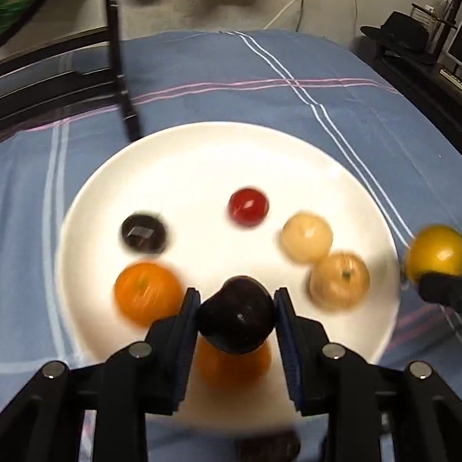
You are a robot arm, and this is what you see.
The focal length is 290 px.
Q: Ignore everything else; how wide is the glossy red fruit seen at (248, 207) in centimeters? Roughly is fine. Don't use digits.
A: three centimetres
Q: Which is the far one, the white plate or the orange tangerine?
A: the white plate
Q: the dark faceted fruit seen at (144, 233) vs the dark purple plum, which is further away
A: the dark faceted fruit
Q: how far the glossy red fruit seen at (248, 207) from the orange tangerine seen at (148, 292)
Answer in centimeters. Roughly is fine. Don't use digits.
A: ten centimetres
